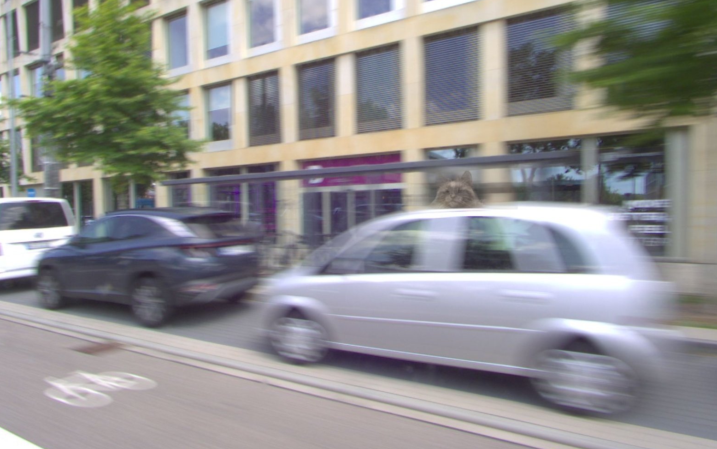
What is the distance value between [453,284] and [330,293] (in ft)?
4.06

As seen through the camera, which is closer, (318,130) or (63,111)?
(63,111)

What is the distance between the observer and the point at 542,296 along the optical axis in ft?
11.9

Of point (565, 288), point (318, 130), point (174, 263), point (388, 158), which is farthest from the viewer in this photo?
point (318, 130)

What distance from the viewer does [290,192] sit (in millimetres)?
18492

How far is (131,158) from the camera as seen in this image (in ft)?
45.1

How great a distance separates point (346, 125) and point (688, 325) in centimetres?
1275

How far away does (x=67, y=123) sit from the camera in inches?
493

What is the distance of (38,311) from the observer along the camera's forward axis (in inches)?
290

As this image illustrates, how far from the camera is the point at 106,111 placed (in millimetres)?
12474

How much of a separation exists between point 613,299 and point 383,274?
1.83 m

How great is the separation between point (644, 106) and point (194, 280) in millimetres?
7350

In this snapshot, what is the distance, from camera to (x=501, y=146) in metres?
14.5

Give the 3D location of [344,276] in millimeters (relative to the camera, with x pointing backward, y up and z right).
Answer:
(-4392, -482, -141)

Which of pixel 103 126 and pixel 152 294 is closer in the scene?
pixel 152 294

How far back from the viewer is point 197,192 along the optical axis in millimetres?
21107

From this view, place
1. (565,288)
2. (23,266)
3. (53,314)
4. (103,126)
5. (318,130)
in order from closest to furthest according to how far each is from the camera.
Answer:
1. (565,288)
2. (53,314)
3. (23,266)
4. (103,126)
5. (318,130)

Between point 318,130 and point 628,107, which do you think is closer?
point 628,107

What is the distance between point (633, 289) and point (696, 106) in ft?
18.6

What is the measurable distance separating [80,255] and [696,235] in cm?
1436

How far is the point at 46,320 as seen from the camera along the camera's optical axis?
22.7 ft

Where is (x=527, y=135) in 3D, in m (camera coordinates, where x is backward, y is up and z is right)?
(-14.15, 2.60, 5.13)

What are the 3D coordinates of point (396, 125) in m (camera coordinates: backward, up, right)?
(-16.52, 3.46, 1.38)
